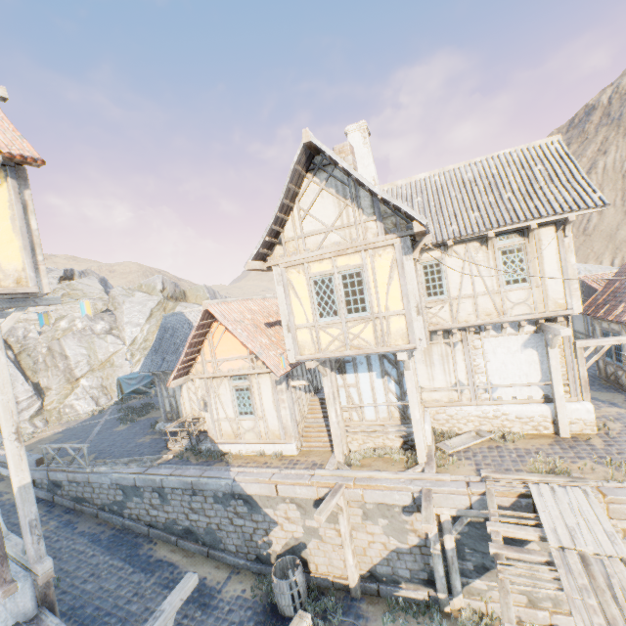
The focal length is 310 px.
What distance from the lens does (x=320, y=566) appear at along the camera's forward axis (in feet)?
33.0

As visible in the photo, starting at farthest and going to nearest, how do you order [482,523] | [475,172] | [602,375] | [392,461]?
1. [602,375]
2. [475,172]
3. [392,461]
4. [482,523]

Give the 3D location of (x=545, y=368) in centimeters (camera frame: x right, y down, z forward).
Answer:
(788, 187, 1062)

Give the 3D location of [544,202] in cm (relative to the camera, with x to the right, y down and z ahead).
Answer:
(715, -340, 968)

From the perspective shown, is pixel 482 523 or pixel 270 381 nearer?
pixel 482 523

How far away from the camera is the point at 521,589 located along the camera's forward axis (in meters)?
8.08

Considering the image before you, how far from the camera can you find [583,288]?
19.6 metres

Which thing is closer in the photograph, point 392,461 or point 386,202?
point 386,202

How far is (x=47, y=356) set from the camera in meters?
35.3

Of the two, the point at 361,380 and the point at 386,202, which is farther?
the point at 361,380

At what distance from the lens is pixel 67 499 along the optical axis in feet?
46.5

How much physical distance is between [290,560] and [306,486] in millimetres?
2534

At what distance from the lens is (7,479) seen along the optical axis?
1606 centimetres

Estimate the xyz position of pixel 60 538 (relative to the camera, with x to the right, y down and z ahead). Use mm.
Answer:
(-9990, 8908, 12367)

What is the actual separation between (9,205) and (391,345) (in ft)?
31.7

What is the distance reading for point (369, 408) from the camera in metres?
11.2

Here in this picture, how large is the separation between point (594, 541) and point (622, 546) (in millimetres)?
402

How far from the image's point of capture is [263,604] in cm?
965

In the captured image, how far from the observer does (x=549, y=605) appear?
790 centimetres

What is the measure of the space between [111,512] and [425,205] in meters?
17.9

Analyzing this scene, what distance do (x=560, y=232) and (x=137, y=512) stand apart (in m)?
18.4

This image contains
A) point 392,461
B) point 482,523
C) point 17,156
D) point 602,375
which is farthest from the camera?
point 602,375

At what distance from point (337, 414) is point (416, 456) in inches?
112
